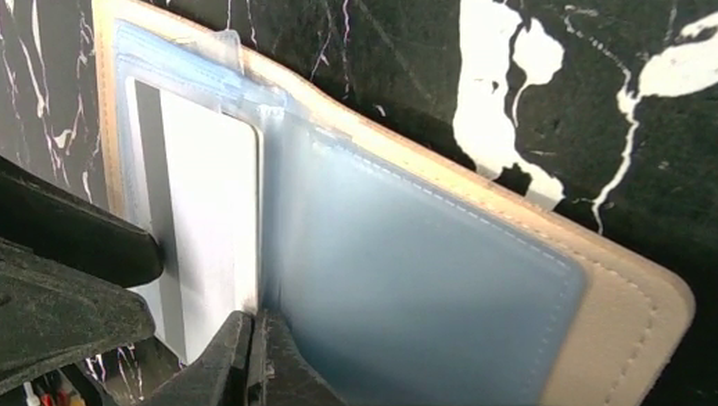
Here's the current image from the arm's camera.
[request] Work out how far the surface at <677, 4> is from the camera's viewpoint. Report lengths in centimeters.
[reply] 7.7 centimeters
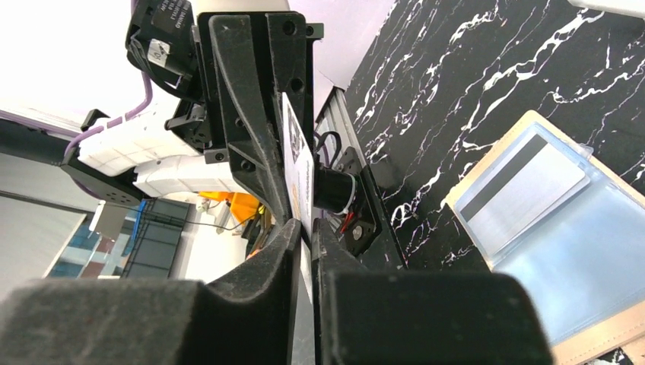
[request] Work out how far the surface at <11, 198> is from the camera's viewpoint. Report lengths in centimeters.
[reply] 269.1 centimeters
